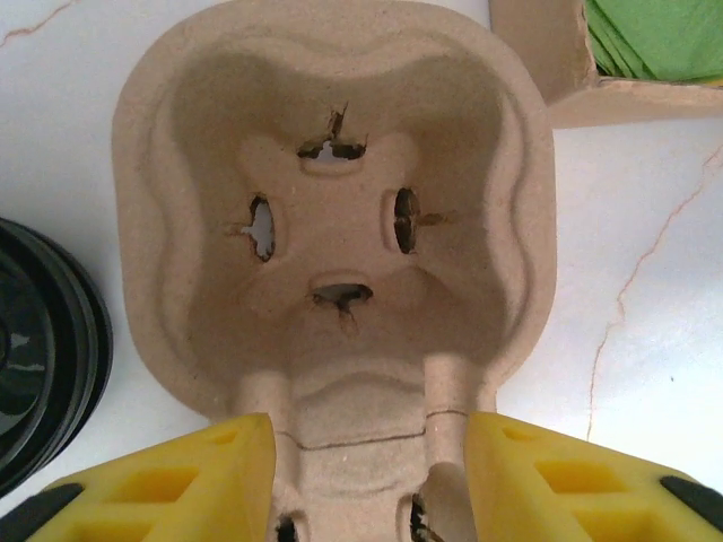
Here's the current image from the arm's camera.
quick check: pixel (558, 224) or pixel (338, 295) closer to cam?
=> Pixel (338, 295)
depth from camera for the pulp cup carrier seen at (339, 169)
A rough figure will do.
=> Approximately 145 millimetres
Work out how far pixel (456, 173) is from the camera's viewpoint. A rough figure will do.
=> Approximately 125 millimetres
What's the depth to pixel (656, 202)? A rough figure will do.
=> Approximately 198 millimetres
Find the depth of pixel (269, 228). A rough figure will do.
=> Approximately 145 millimetres
closer to camera: pixel (310, 315) or pixel (174, 403)?
=> Pixel (310, 315)
What's the 3D distance pixel (338, 295) to the pulp cup carrier seen at (339, 169)? A rough figure will do.
=> Approximately 41 millimetres
